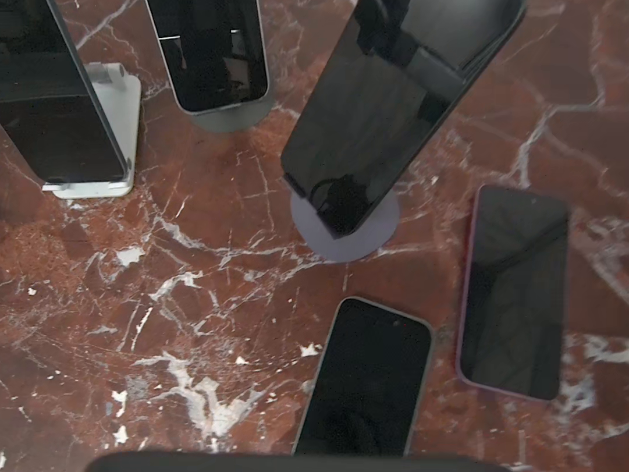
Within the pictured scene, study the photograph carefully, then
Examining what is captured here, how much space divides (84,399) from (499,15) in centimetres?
32.5

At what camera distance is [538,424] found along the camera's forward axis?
0.888 ft

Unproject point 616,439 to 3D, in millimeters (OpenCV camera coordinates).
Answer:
(206, 131, 269)

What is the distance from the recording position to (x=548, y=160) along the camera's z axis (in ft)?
1.123

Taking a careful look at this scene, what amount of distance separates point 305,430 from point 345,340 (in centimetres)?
6.4

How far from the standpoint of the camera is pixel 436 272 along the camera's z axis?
1.007 ft

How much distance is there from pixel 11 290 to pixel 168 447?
0.558ft

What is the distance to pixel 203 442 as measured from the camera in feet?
0.850

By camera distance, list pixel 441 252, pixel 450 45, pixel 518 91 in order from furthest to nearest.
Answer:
pixel 518 91 > pixel 441 252 > pixel 450 45

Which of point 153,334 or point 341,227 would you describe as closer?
point 341,227

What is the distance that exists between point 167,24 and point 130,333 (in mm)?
204

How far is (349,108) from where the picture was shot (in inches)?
9.06

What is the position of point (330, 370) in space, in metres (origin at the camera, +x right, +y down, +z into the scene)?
(0.011, 0.089, 0.271)

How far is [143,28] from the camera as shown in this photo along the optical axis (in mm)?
382

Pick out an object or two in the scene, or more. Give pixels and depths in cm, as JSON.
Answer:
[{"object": "purple phone", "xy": [515, 292], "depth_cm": 29.5}, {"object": "dark-cased phone", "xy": [365, 383], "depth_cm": 26.8}]

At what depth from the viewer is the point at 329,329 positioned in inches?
11.38

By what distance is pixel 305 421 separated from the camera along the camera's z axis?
25.9 cm

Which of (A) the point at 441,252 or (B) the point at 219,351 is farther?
(A) the point at 441,252
